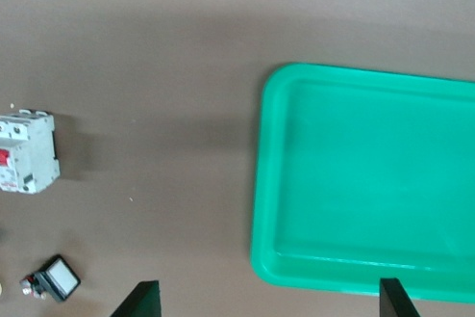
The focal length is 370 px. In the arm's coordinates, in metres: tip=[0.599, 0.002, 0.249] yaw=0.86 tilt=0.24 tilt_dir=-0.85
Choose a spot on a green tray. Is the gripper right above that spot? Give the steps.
Green tray: pixel (430, 182)
Going straight down, the gripper lands at: (290, 124)
Error right in the image ≈ 0.159 m
Error up in the image ≈ -0.069 m
Image right, in the arm's axes = (cos(yaw), sin(yaw)) = (cos(0.86), sin(0.86)) = (0.652, 0.758)
Image up, in the arm's axes = (-sin(yaw), cos(yaw)) = (-0.758, 0.652)
Move = error right · image right + error up · image up = 0.159 · (0.652, 0.758) + (-0.069) · (-0.758, 0.652) = (0.156, 0.076) m
New position = tip + move = (0.599, 0.002) + (0.156, 0.076) = (0.755, 0.078) m
Length of the move = √(0.156² + 0.076²) = 0.174 m
Lined up (within 0.02 m)? 0.174 ≥ 0.02, so no
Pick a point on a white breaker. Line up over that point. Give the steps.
White breaker: pixel (21, 163)
Going straight down, the gripper lands at: (290, 124)
Error right in the image ≈ -0.261 m
Error up in the image ≈ -0.023 m
Image right, in the arm's axes = (cos(yaw), sin(yaw)) = (cos(0.86), sin(0.86)) = (0.652, 0.758)
Image up, in the arm's axes = (-sin(yaw), cos(yaw)) = (-0.758, 0.652)
Move = error right · image right + error up · image up = -0.261 · (0.652, 0.758) + (-0.023) · (-0.758, 0.652) = (-0.153, -0.213) m
New position = tip + move = (0.599, 0.002) + (-0.153, -0.213) = (0.446, -0.211) m
Length of the move = √((-0.153)² + (-0.213)²) = 0.262 m
Lined up before moving (within 0.02 m)? 0.262 ≥ 0.02, so no
